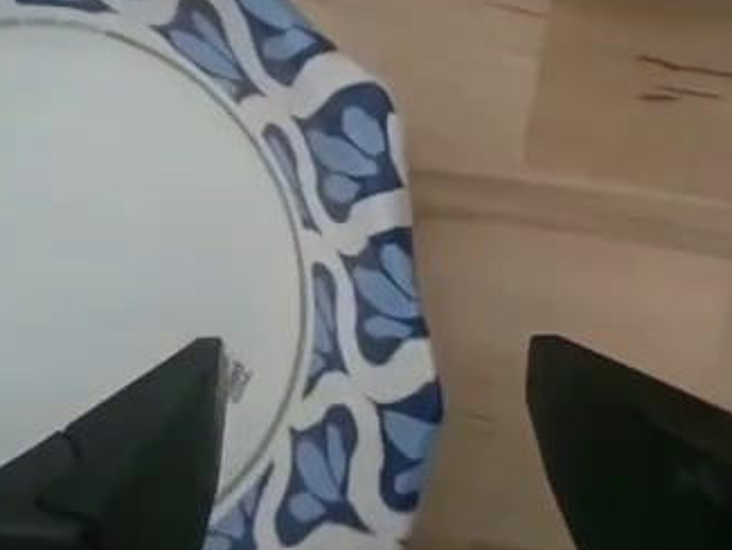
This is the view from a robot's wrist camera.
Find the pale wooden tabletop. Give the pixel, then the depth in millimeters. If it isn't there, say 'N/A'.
(x=643, y=165), 169 millimetres
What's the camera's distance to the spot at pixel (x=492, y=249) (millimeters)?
The spot at pixel (x=492, y=249) sits about 171 millimetres away.
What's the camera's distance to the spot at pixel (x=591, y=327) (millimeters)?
Somewhere near 172 millimetres.
